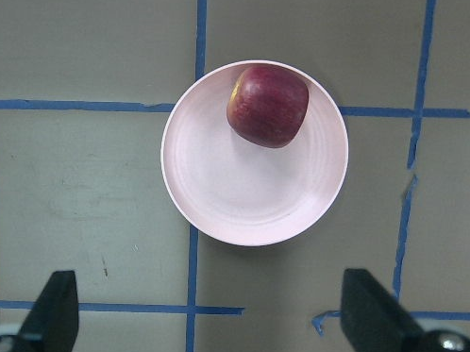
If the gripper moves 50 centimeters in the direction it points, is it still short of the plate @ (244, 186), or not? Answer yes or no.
no
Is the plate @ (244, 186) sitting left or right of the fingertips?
right
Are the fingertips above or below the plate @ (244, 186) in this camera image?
below
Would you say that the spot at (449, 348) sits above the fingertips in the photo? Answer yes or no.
no
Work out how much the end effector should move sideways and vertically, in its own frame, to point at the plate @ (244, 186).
right by 5.7 centimeters, down by 4.3 centimeters
